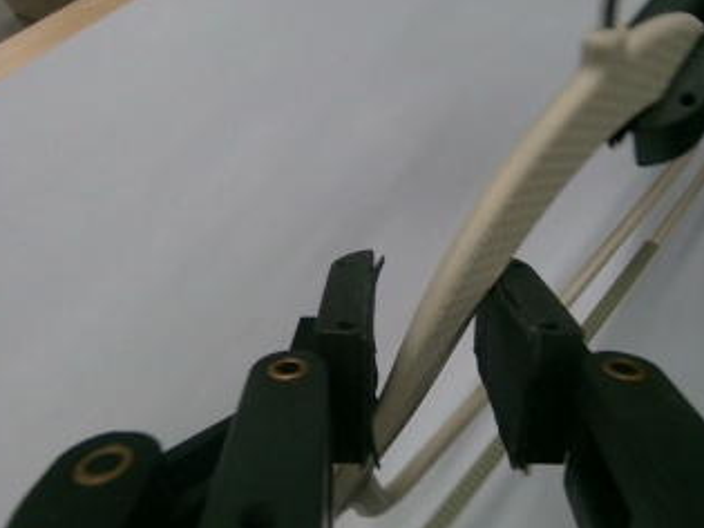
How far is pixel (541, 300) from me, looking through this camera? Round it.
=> 8 cm.
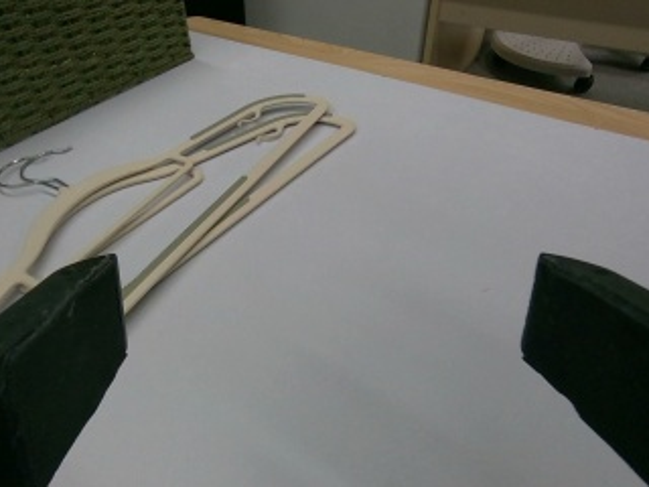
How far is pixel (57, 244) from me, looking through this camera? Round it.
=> 29 cm.
